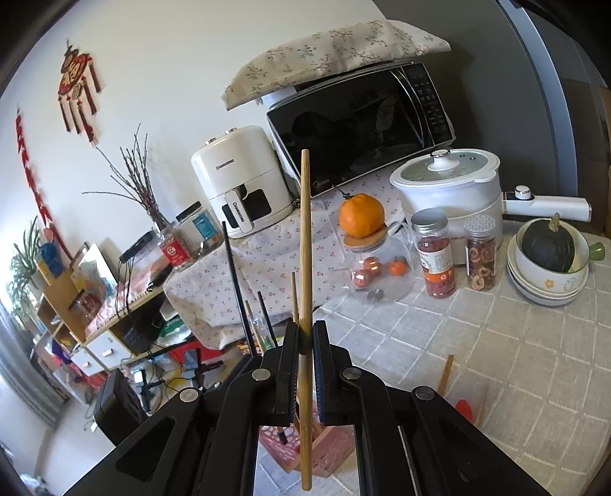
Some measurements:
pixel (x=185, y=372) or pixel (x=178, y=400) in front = pixel (x=178, y=400)
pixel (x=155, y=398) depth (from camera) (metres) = 0.84
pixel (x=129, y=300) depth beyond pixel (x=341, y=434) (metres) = 0.54
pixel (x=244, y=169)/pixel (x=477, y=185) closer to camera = pixel (x=477, y=185)
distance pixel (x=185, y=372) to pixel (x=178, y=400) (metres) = 0.91
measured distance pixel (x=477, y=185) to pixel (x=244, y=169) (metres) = 0.53
